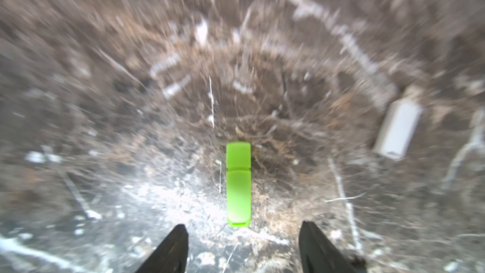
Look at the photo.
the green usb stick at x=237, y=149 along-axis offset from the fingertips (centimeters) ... 5.1
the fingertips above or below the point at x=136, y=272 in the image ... above
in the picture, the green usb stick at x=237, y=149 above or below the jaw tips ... above
